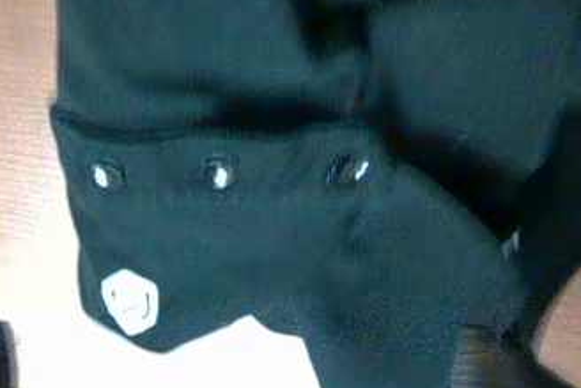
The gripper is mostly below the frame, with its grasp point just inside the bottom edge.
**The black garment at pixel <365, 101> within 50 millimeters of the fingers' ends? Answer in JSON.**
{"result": false}

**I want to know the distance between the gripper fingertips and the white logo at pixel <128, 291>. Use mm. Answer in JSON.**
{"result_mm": 126}

